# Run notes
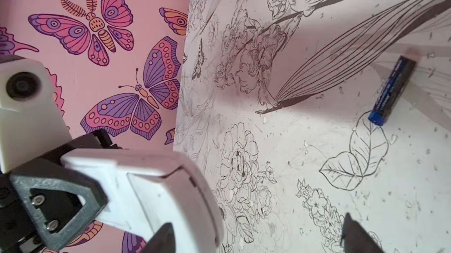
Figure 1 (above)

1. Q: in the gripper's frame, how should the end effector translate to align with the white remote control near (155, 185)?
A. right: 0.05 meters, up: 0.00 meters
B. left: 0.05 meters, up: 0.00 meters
B.
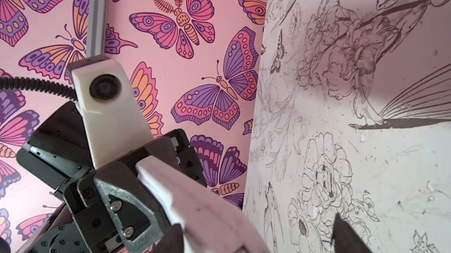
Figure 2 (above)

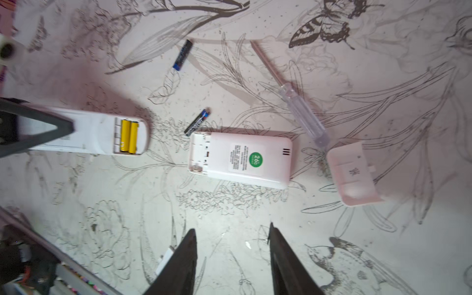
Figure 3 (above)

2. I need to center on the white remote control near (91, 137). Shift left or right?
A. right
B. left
B.
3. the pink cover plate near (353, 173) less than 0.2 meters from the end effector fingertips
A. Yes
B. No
A.
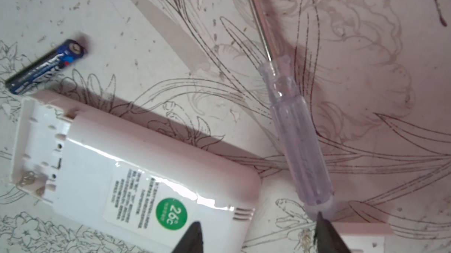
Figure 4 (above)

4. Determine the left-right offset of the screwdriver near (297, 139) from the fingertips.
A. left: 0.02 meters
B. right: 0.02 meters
B.
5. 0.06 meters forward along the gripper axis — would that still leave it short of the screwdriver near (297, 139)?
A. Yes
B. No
B.
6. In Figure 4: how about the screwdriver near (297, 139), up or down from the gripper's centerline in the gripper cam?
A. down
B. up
B.
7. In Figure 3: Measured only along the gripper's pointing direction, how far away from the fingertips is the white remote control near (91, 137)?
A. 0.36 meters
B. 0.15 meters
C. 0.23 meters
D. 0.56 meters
B.
